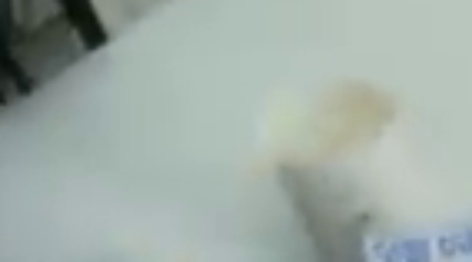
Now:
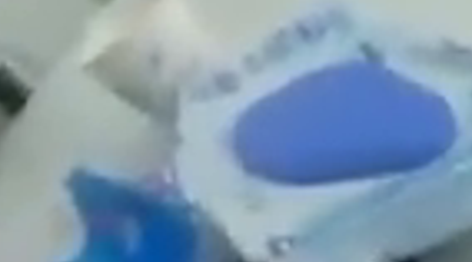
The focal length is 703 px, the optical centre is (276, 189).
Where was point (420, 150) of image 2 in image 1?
out of view
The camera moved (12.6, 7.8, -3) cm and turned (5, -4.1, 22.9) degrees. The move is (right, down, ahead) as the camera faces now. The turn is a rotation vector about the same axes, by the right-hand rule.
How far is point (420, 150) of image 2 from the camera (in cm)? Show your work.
In image 1: out of view, so can't triangulate
Depth by eye: about 22.5 cm
